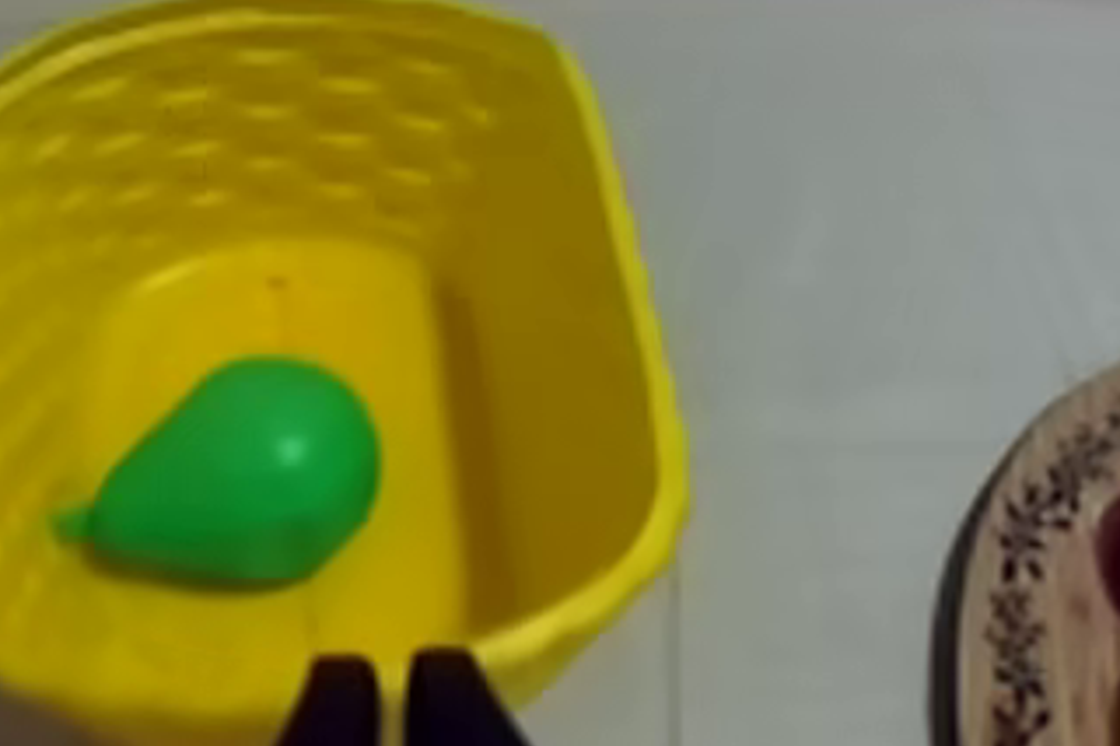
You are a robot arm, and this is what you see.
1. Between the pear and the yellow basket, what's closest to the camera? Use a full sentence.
Between the pear and the yellow basket, the one closer to the camera is the pear.
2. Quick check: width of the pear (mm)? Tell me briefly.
The pear is approximately 83 mm in width.
